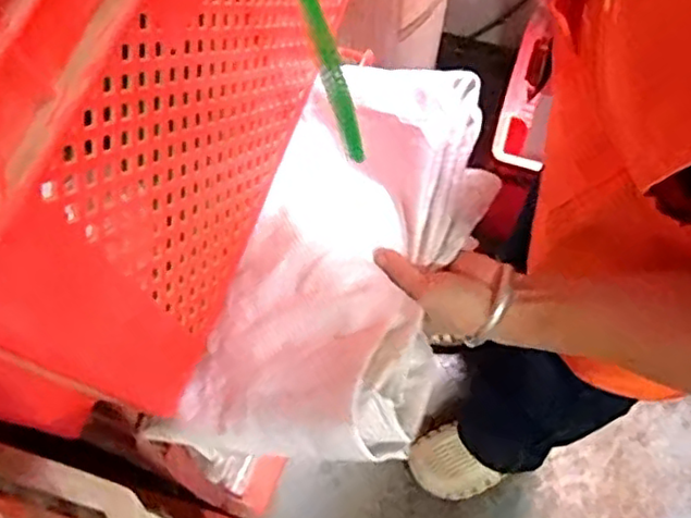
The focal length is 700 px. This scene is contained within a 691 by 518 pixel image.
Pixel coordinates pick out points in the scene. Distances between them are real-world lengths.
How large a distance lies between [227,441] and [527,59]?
0.95 m

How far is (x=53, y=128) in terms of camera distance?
0.31m

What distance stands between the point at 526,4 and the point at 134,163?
4.263ft

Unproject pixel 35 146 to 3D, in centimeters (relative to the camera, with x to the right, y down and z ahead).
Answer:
(-13.6, -4.9, 30.4)

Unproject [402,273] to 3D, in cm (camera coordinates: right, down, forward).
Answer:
(4.3, 1.1, 52.8)

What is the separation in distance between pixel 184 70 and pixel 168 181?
0.220ft

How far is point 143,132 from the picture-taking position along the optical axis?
0.39m

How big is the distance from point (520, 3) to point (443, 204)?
3.637ft

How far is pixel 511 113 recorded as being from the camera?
1.17 meters

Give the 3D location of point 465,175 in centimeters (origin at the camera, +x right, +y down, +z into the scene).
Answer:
(9.6, -6.7, 55.6)

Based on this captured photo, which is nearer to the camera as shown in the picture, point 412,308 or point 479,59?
point 412,308

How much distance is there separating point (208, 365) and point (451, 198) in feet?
0.74

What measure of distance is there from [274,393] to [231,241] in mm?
128

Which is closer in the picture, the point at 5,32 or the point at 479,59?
the point at 5,32

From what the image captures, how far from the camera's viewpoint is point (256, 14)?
48.0 cm

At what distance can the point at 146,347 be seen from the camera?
0.45 m

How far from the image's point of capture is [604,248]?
1.522ft

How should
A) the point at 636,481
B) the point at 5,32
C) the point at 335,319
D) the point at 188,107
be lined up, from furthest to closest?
the point at 636,481, the point at 335,319, the point at 188,107, the point at 5,32

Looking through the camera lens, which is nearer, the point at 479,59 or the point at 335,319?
the point at 335,319

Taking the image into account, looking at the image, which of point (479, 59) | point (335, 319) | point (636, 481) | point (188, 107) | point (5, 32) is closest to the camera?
point (5, 32)

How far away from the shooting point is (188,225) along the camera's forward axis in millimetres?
460

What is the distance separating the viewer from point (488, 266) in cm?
52.2

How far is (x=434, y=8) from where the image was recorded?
0.98m
